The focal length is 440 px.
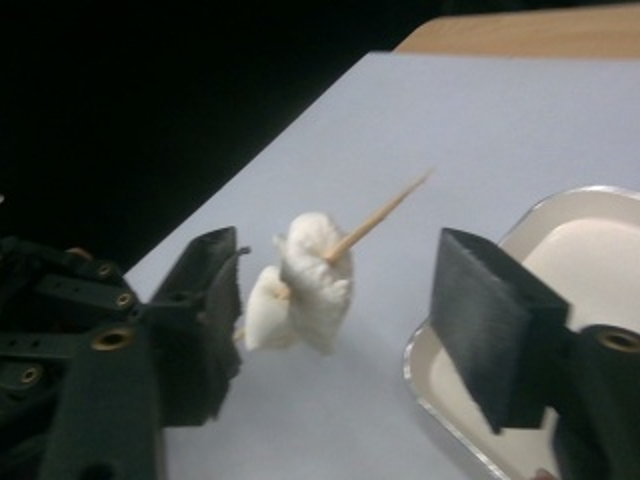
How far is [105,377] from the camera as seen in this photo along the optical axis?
5.9 centimetres

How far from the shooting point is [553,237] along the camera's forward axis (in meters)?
0.25

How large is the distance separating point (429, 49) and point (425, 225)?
0.30 meters

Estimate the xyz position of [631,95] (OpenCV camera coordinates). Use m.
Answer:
(0.202, -0.095, 0.295)

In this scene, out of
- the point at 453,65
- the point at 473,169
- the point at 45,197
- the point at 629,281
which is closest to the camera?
the point at 629,281

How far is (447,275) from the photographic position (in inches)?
3.83

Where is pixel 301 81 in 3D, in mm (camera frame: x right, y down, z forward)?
(-39, -314, 856)

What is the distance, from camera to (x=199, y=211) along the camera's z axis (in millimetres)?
494

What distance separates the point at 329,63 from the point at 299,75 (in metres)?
0.07

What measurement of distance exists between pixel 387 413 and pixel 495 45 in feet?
1.27

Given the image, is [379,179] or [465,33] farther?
[465,33]

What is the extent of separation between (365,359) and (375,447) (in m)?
0.05

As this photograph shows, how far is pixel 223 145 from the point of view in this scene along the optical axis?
0.83m

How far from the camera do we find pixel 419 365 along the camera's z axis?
9.02 inches

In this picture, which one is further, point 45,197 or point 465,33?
point 45,197

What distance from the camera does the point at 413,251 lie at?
299 millimetres

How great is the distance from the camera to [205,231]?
456 millimetres
